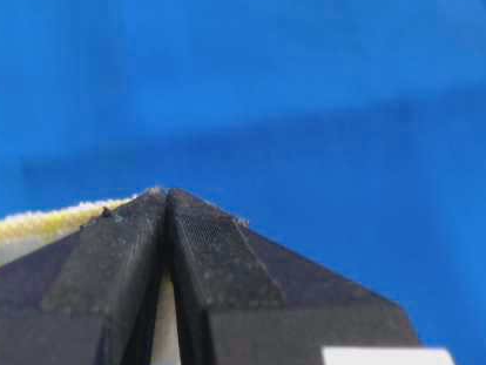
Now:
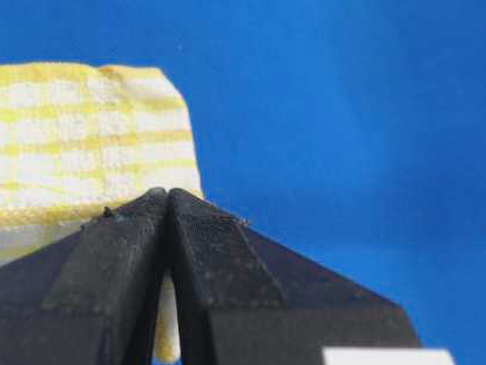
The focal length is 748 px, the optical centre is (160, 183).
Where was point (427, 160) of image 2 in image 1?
[429, 314]
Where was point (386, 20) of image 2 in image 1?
[381, 184]
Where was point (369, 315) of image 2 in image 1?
on the gripper
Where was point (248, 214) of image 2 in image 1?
out of view
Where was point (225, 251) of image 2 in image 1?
on the gripper
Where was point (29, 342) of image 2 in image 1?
on the gripper
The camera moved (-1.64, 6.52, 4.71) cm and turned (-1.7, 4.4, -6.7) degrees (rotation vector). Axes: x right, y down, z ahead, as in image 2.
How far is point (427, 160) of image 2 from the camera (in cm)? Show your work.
In image 1: (429, 314)
Lens distortion: small
Corrected for the turn = (429, 314) rotated by (1.7, -4.4, 6.7) degrees = (349, 315)
Shift in y = 315 − 160 = 155 px
Pixels from centre = 315 − 183 = 132 px
Depth = (focal length × move down − pixels from centre × move ahead) ÷ shift = (748 × 6.52 − 132 × 4.71) ÷ 155 = (4876.96 − 621.72) ÷ 155 = 4255.24 ÷ 155 = 27.5 cm
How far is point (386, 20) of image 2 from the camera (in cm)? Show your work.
In image 1: (381, 184)
Lens distortion: small
Corrected for the turn = (381, 184) rotated by (1.7, -4.4, 6.7) degrees = (320, 184)
Shift in y = 184 − 20 = 164 px
Pixels from centre = 184 − 183 = 1 px
Depth = (focal length × move down − pixels from centre × move ahead) ÷ shift = (748 × 6.52 − 1 × 4.71) ÷ 164 = (4876.96 − 4.71) ÷ 164 = 4872.25 ÷ 164 = 29.7 cm
